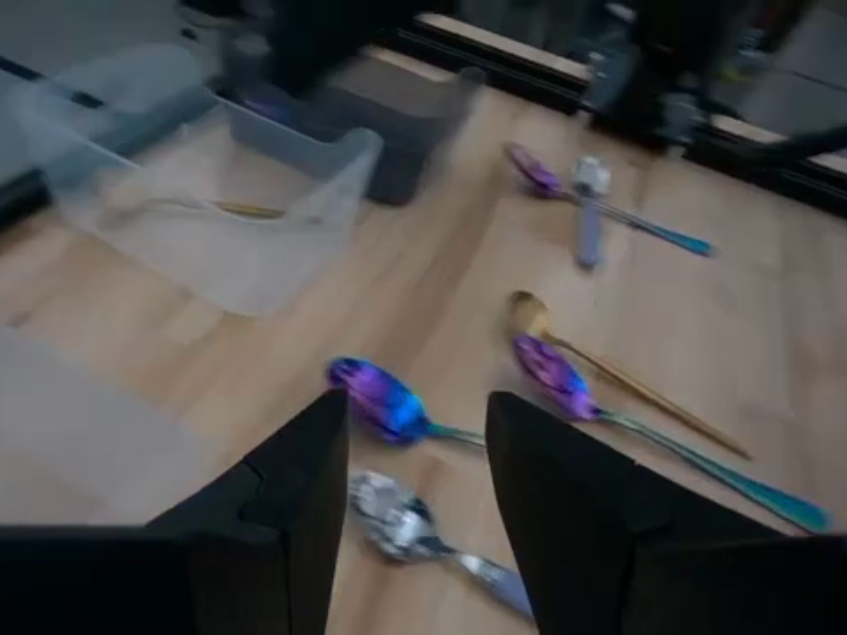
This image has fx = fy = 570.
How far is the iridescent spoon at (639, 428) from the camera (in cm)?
32.1
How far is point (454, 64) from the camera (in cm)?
68.6
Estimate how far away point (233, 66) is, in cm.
44.8
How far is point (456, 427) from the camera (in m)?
0.327
